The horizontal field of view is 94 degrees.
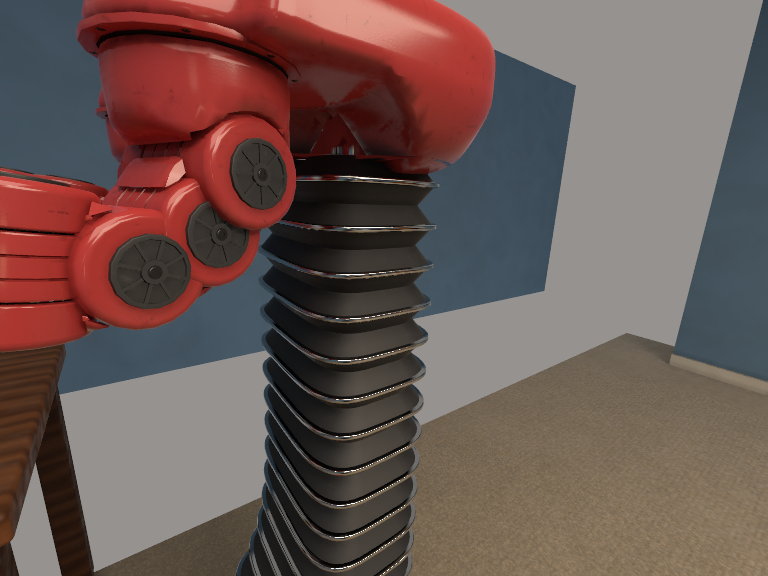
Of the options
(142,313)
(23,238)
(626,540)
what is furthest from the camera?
(626,540)

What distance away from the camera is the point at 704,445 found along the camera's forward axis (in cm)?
189.7

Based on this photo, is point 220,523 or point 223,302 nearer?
point 220,523

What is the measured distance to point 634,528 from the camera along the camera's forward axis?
138.6 cm

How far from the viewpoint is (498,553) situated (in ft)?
4.150

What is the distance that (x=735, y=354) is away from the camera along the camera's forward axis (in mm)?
2574

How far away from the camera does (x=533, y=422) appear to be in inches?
80.16

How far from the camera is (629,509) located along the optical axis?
1.473 meters

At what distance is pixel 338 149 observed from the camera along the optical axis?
19.58 inches

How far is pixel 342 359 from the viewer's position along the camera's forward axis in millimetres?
486

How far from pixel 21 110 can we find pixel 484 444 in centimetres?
287.7

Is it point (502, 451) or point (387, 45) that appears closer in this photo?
point (387, 45)

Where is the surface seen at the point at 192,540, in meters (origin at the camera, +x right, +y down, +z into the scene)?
(-0.680, 0.897, 1.266)

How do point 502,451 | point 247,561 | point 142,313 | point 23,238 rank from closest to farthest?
point 23,238 → point 142,313 → point 247,561 → point 502,451

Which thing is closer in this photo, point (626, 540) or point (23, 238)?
point (23, 238)

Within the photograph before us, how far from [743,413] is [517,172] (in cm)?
300.7

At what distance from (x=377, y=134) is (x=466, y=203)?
11.746 ft

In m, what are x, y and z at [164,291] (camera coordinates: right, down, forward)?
(-0.160, 0.003, 0.259)

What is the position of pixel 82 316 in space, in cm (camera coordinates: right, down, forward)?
(-19.5, 1.8, 23.0)

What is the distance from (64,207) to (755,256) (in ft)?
11.571

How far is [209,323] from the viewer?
253.1 cm

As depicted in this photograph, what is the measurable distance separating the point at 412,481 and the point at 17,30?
2.638m

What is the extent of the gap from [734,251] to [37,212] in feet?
11.626
